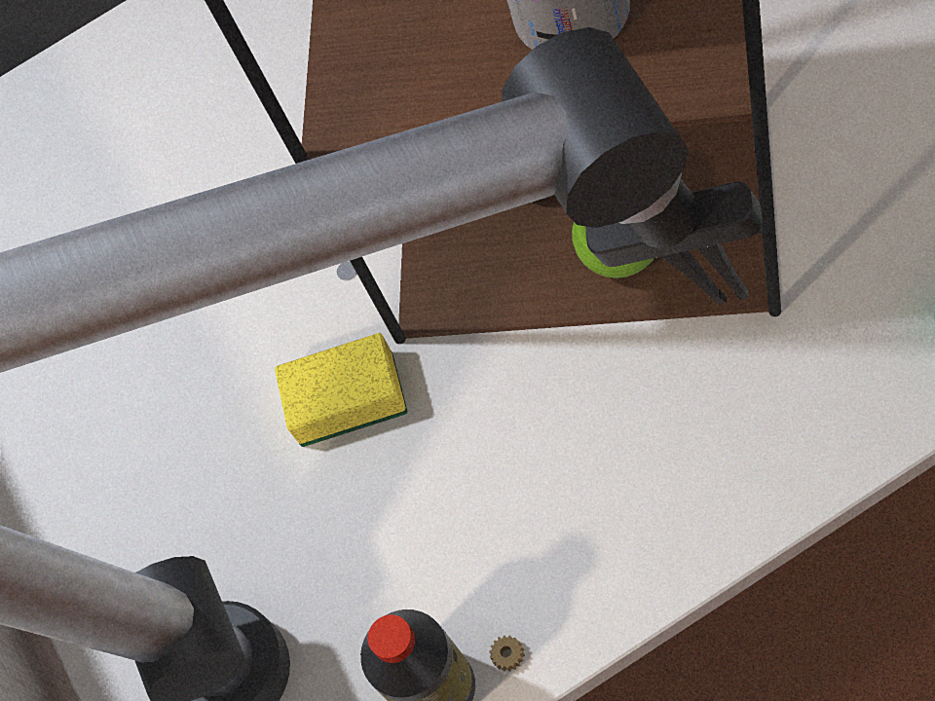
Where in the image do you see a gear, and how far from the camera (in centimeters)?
(508, 660), 120.3 centimeters

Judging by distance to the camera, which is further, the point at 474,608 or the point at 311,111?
the point at 474,608

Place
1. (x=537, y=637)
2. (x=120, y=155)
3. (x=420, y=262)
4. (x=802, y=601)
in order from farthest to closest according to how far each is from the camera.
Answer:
1. (x=802, y=601)
2. (x=120, y=155)
3. (x=420, y=262)
4. (x=537, y=637)

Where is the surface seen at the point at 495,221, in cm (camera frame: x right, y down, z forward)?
(2.4, -11.0, 137.4)

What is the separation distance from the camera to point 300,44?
151.0 centimetres

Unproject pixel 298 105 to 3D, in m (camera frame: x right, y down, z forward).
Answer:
(-0.155, -0.225, 1.480)

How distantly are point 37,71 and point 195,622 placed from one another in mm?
677

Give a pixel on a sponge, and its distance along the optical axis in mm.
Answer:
(340, 389), 1298 mm

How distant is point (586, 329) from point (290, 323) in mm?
256

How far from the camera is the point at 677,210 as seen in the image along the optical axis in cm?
94.2

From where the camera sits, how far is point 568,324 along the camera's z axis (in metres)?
1.321

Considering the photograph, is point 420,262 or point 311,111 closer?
point 311,111

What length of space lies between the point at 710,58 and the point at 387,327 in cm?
38.5

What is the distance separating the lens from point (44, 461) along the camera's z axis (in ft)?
4.497

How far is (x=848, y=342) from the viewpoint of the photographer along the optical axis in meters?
1.268

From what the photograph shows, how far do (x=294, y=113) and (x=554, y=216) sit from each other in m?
0.278

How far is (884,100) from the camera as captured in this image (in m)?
1.356

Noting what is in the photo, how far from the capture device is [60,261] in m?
0.764

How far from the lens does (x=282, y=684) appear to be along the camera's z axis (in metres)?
1.229
